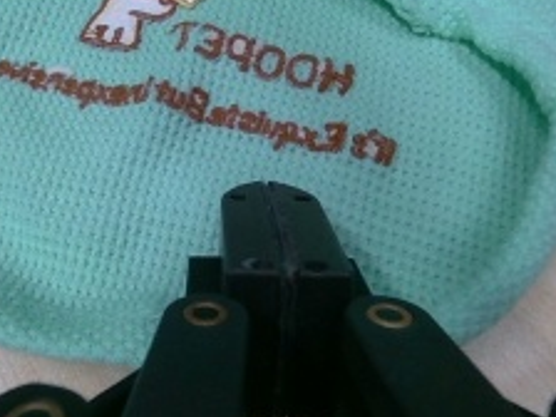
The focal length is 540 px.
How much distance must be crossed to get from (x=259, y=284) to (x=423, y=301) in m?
0.038

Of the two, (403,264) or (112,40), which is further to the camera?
(112,40)

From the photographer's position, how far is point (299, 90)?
12.7 centimetres

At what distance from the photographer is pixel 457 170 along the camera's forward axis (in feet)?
0.408

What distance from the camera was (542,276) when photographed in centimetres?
11.9

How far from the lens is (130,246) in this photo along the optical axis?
94 millimetres

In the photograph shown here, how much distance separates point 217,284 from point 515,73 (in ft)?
0.305

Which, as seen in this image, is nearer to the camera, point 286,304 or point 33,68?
point 286,304

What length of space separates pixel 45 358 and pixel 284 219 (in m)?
0.047

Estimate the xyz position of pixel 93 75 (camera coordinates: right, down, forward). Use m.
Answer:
(-0.043, -0.031, 0.120)

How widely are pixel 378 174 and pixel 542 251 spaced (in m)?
0.036

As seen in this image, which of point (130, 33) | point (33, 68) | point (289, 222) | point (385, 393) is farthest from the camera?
point (130, 33)

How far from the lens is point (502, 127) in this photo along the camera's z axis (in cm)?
12.9

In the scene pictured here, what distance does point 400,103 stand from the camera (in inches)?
5.06

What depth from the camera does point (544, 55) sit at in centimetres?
13.1

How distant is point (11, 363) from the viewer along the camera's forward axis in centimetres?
8.9

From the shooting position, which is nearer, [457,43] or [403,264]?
[403,264]

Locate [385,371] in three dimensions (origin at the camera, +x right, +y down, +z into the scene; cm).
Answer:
(1.1, 1.7, 5.9)

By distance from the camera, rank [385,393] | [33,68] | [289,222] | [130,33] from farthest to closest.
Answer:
1. [130,33]
2. [33,68]
3. [289,222]
4. [385,393]

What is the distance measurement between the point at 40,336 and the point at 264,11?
3.62 inches

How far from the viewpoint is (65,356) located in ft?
0.283

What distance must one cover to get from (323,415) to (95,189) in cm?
5.4

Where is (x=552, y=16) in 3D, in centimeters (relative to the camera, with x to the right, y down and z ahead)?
(6.7, -4.8, 14.0)
